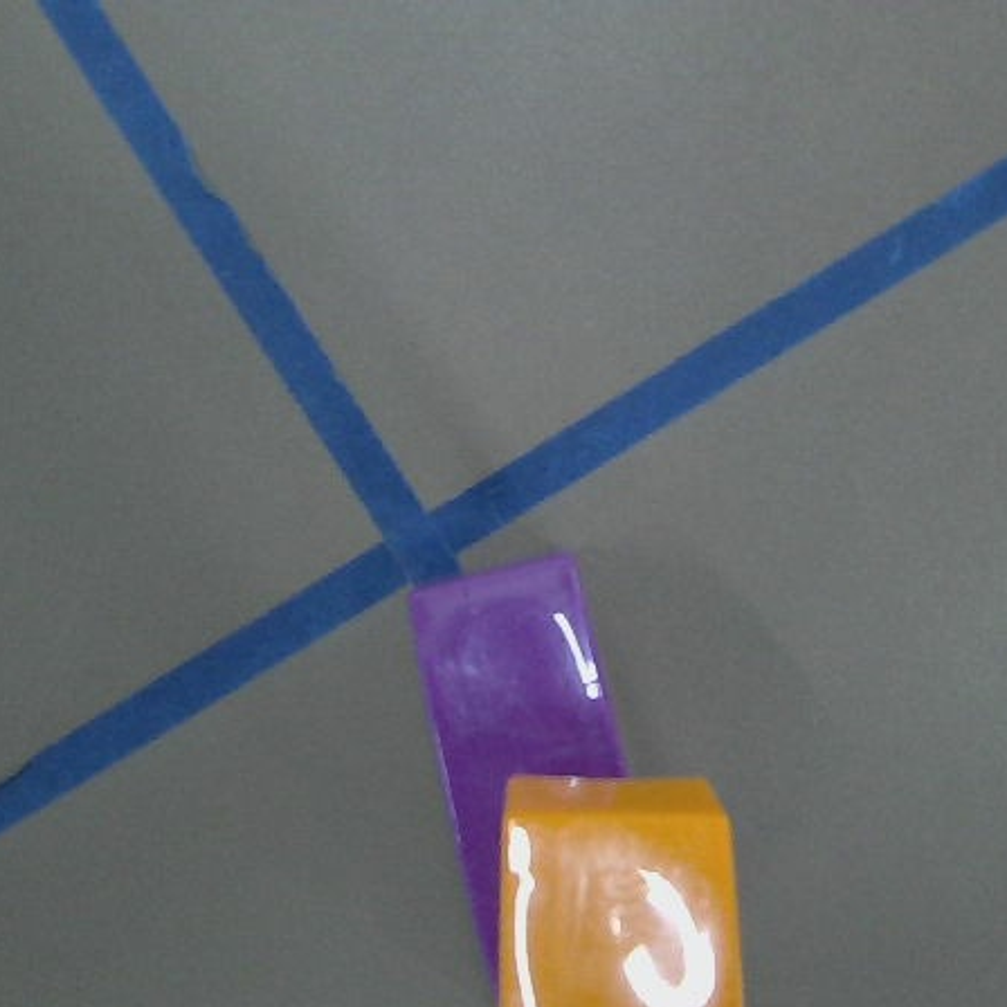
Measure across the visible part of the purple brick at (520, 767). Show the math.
Real span ≈ 3.1 cm
Opposite edges: (445, 784), (621, 746)
Span in the image = √((621 − 445)² + (784 − 746)²) = 180 px
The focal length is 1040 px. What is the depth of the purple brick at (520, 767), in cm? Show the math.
Distance from the camera = focal length × real span / span in the image = 1040 × 3.1 / 180 = 17.9 cm
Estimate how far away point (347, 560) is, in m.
0.206
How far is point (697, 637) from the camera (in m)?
0.206
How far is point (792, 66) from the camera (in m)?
0.200
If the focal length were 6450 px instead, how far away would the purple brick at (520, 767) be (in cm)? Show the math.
Distance from the camera = focal length × real span / span in the image = 6450 × 3.1 / 180 = 111.1 cm
